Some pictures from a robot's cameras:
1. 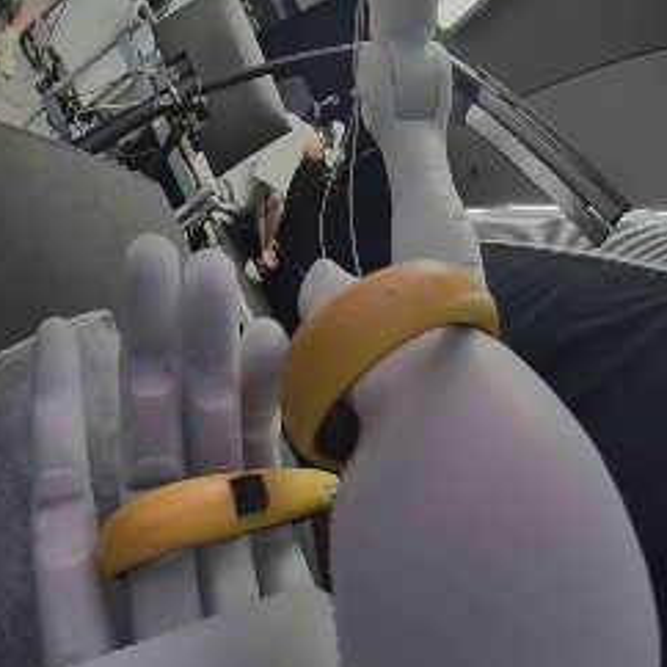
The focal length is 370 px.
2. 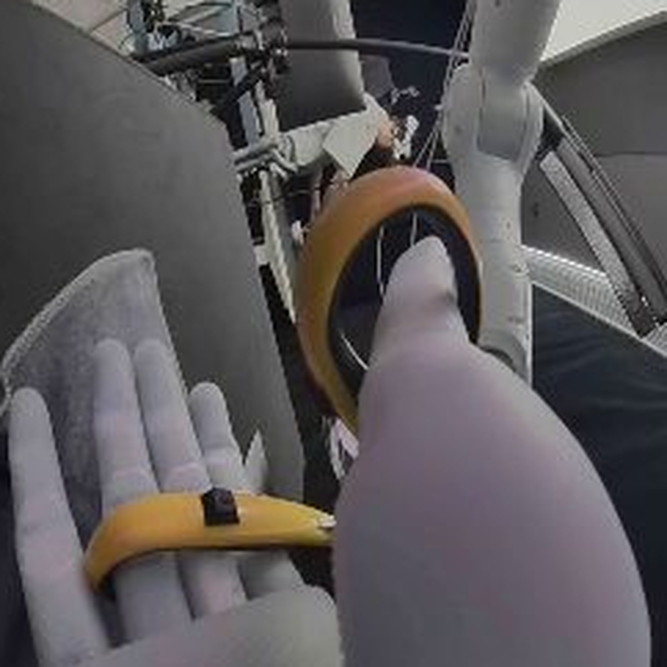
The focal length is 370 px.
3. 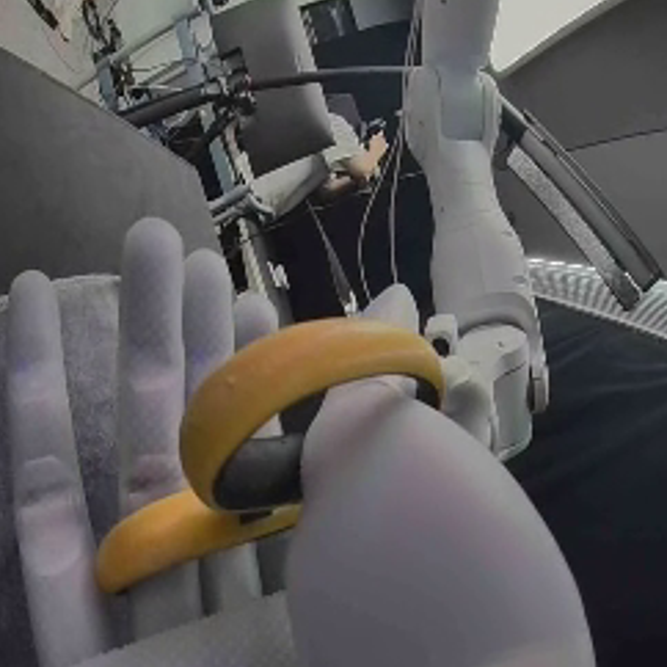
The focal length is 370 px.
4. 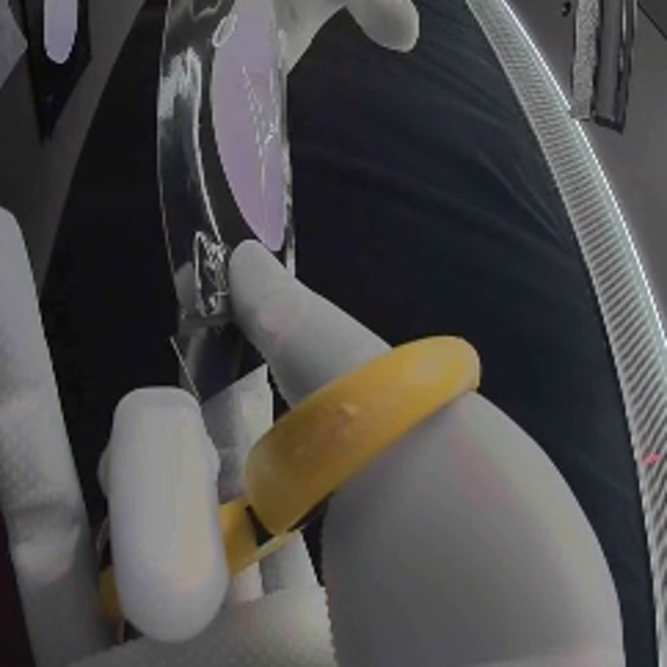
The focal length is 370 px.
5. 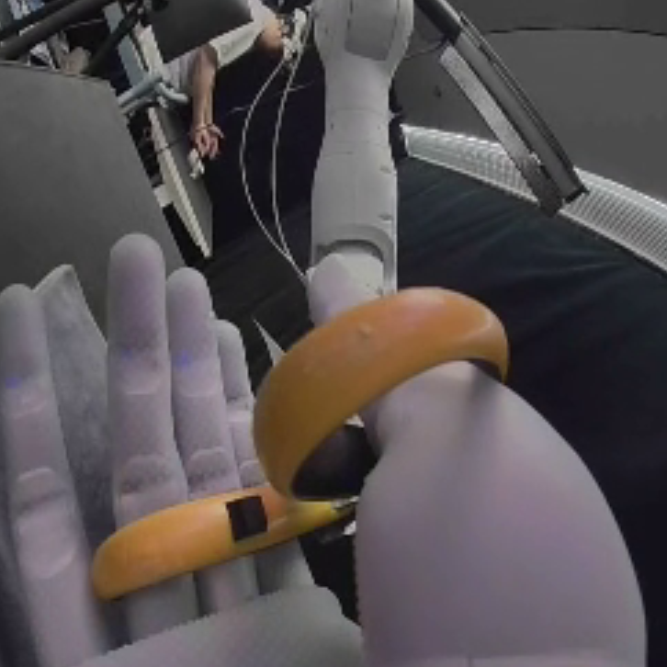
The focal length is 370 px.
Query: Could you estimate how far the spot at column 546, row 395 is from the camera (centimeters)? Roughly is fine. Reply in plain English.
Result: 113 cm.
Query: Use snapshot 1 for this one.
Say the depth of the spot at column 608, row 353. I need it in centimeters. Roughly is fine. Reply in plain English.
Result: Around 125 cm.
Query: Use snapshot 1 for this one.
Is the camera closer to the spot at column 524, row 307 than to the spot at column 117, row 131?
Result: no
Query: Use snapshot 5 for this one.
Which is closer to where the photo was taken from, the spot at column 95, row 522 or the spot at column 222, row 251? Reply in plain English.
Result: The spot at column 95, row 522 is the nearer one.
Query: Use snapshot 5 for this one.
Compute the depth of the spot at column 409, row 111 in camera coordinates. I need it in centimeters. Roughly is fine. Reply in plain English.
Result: 269 cm.
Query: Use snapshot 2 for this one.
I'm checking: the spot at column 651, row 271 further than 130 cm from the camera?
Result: no
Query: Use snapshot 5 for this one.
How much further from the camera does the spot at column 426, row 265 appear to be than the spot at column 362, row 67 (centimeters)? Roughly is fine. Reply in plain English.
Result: It's 143 cm farther away.
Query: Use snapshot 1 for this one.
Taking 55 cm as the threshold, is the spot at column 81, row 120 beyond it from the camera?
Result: yes
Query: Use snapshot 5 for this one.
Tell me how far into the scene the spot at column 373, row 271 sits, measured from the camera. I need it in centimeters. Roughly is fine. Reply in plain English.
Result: 40 cm, roughly.
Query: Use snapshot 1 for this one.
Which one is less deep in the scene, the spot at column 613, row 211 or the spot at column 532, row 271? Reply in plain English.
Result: The spot at column 613, row 211 is nearer the lens.
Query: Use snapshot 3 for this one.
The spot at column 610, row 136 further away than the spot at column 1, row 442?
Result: yes
